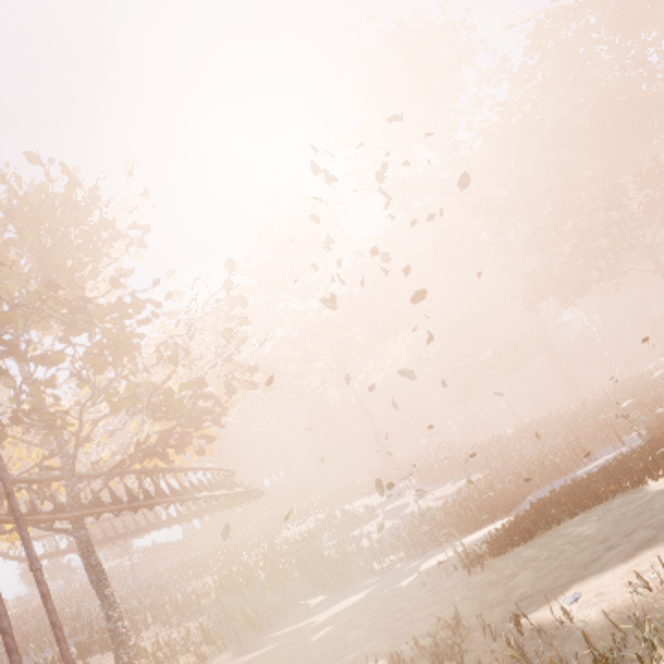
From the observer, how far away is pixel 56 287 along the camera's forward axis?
15.0 metres

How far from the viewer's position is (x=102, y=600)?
62.2ft

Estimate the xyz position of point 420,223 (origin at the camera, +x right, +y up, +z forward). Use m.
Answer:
(7.65, 9.59, 55.58)

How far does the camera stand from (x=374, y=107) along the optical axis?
195 feet

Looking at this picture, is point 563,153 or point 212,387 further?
point 563,153

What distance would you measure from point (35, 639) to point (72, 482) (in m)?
21.1

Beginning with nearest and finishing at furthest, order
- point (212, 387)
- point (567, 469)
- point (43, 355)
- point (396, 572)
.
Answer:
1. point (43, 355)
2. point (396, 572)
3. point (212, 387)
4. point (567, 469)

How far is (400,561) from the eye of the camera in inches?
913

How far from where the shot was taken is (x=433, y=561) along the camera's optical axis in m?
17.6

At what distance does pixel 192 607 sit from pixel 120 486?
2734 cm

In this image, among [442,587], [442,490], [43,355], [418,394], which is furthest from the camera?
[418,394]

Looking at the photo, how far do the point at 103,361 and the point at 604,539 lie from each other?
14.8 metres

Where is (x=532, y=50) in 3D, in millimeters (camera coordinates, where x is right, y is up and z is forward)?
(16646, 23658, 54450)

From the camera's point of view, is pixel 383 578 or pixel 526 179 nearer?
pixel 383 578

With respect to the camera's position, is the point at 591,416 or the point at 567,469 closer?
the point at 567,469

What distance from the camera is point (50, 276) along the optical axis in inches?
859

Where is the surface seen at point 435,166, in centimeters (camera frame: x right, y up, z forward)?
(1070, 1761, 6709)

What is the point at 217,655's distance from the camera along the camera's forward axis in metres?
19.1

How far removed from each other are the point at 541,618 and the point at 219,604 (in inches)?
817

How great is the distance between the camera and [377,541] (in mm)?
26305

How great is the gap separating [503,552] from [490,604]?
8.46ft

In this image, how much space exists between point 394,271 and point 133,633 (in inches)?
1394

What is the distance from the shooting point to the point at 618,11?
54.1 meters
